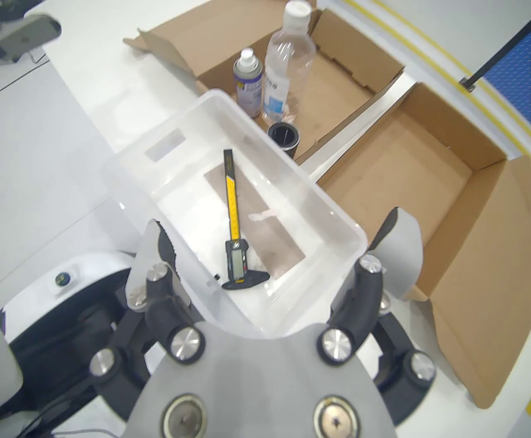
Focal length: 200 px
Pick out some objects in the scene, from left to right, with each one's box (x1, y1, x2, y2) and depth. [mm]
- translucent plastic bin: [103, 90, 367, 337]; 337 mm
- brown cardboard box: [124, 0, 403, 162]; 421 mm
- yellow black digital caliper: [222, 149, 270, 290]; 292 mm
- spray can: [233, 48, 263, 117]; 286 mm
- clear plastic bottle: [262, 0, 316, 125]; 243 mm
- black cylindrical container: [267, 122, 300, 158]; 310 mm

